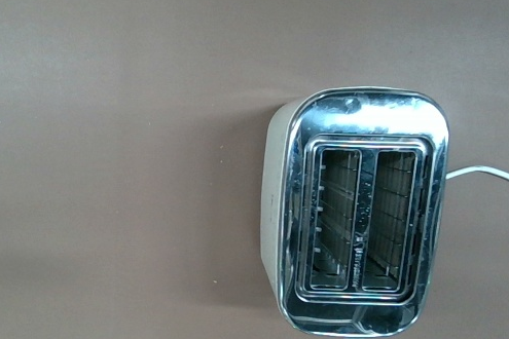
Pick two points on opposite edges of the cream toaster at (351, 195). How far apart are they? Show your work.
True span ≈ 24.3 cm
Endpoints: (340, 335), (361, 87)
Span in the image = √((361 − 340)² + (335 − 87)²) = 249 px
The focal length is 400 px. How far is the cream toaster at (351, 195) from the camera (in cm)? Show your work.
Distance from the camera = focal length × true span / span in the image = 400 × 24.3 / 249 = 39.0 cm
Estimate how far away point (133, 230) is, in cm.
58.1
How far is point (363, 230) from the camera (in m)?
0.38
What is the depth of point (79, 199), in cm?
57.6
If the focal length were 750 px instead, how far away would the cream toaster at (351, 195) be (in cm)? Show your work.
Distance from the camera = focal length × true span / span in the image = 750 × 24.3 / 249 = 73.2 cm
